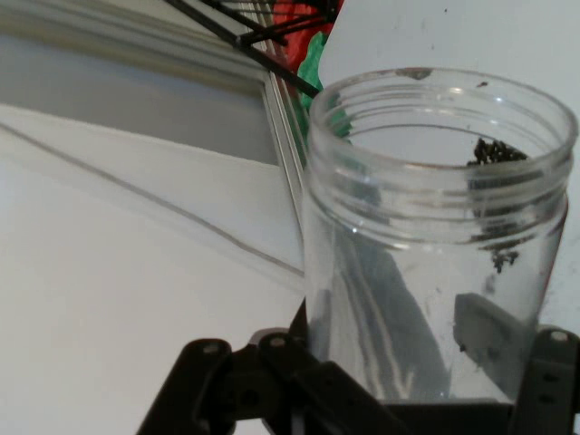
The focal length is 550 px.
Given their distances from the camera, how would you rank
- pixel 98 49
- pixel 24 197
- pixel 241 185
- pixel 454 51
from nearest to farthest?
1. pixel 454 51
2. pixel 24 197
3. pixel 241 185
4. pixel 98 49

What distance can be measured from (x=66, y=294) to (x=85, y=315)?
36 millimetres

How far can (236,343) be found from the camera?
25.81 inches

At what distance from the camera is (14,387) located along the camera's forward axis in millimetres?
525

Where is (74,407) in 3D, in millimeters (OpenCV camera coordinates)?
(-207, 183, 533)

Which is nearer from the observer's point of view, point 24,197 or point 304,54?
point 24,197

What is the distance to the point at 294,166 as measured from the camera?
2.935 ft

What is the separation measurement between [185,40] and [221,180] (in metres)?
0.358

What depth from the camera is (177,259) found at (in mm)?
723

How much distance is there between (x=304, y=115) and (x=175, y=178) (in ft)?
0.952

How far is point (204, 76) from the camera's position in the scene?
1104mm

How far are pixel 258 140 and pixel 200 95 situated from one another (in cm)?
15.5

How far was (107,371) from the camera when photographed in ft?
1.878

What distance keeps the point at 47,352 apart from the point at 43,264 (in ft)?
0.393

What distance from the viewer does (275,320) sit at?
0.707m

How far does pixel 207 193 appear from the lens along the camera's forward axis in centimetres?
84.7

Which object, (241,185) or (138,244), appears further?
(241,185)

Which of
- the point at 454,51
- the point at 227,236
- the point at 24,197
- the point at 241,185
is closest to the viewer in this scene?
the point at 454,51

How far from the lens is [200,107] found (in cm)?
103.0

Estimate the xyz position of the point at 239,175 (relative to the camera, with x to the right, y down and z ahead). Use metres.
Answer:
(-0.083, -0.071, 0.914)

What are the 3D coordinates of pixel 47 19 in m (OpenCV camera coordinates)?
(-0.423, -0.348, 0.968)

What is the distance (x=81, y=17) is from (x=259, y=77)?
352 mm

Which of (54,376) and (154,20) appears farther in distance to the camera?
(154,20)
